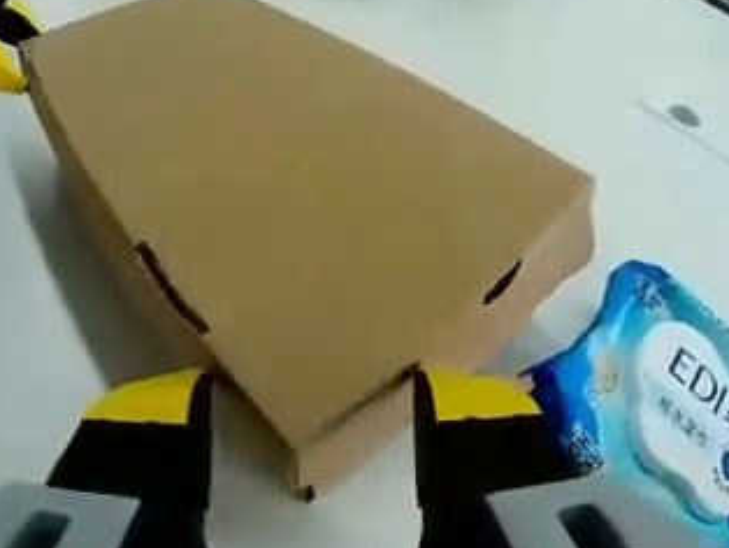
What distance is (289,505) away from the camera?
0.606 feet

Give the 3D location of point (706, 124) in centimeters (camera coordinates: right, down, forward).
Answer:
(35.1, -12.4, 38.9)

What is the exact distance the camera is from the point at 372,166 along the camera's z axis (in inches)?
6.39

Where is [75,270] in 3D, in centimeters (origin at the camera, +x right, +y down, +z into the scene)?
(-16.1, 0.5, 24.3)

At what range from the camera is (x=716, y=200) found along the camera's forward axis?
12.53 inches

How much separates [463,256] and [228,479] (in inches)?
5.23

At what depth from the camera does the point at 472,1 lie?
52.6cm

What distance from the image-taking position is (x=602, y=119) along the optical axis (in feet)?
1.232

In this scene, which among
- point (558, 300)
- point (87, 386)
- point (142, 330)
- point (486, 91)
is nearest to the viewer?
point (87, 386)

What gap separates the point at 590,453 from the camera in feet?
0.553

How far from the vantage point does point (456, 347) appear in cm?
13.8

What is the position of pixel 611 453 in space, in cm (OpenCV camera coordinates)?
(9.8, 7.7, 16.9)

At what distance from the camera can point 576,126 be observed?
36.6 cm

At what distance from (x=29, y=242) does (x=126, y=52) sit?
0.453ft

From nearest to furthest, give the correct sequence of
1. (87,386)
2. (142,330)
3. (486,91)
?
(87,386) < (142,330) < (486,91)

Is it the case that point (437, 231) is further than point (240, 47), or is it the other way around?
point (240, 47)

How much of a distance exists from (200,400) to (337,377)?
0.033 m

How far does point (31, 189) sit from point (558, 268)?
32.1 cm

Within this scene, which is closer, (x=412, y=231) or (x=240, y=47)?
(x=412, y=231)

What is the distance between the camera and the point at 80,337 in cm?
21.8

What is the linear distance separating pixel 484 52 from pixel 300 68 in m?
0.309

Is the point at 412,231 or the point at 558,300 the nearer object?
the point at 412,231

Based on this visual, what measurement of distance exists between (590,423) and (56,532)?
0.178m
